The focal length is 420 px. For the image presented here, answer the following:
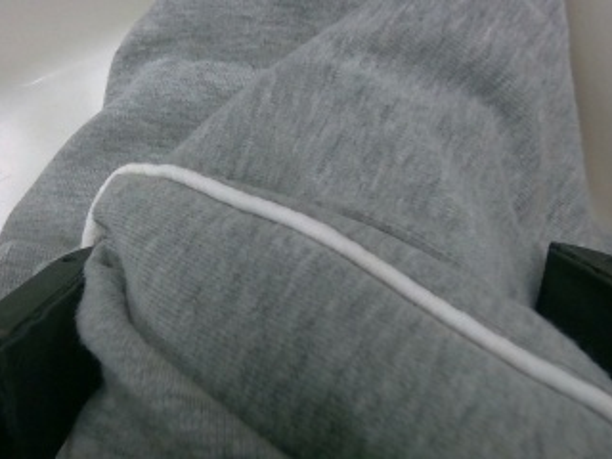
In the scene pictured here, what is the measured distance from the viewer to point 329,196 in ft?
0.258

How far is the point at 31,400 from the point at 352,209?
2.35 inches

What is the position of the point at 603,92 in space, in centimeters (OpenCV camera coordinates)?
(9.5, -4.4, 13.5)

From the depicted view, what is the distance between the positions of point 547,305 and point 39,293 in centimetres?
9.6

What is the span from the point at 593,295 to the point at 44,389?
0.309 ft

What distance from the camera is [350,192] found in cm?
7.9

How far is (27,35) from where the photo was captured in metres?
0.157

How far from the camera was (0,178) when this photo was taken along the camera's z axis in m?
0.143

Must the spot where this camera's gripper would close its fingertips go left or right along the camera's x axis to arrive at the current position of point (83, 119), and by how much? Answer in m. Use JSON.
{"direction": "left", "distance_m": 0.086}

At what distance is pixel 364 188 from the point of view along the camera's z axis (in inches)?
3.11

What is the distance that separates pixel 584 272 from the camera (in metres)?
0.079

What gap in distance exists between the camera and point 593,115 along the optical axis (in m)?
0.133

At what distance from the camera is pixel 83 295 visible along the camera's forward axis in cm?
7.1

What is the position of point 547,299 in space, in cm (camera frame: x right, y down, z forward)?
(5.0, 1.4, 8.6)

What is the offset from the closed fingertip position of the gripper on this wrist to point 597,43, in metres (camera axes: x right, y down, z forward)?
(0.092, -0.070, 0.028)

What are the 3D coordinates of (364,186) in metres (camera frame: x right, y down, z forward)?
(0.011, -0.008, 0.079)

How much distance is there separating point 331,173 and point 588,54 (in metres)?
0.116

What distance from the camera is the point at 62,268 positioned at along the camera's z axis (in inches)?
2.99

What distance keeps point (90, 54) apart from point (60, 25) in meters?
0.019

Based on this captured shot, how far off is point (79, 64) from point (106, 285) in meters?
0.119
